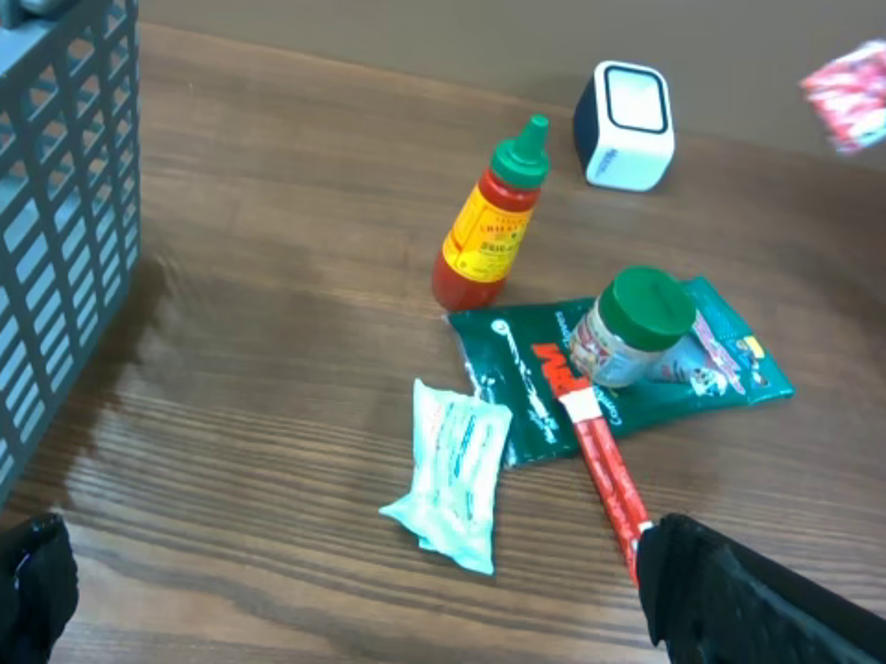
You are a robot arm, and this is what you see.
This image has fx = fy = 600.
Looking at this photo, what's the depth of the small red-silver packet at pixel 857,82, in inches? 18.4 in.
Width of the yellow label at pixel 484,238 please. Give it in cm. 5.2 cm.
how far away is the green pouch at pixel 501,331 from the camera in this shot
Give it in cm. 50.6 cm.
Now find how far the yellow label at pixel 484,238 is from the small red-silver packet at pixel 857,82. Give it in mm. 321 mm.
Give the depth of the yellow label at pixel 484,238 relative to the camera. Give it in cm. 46.2 cm.
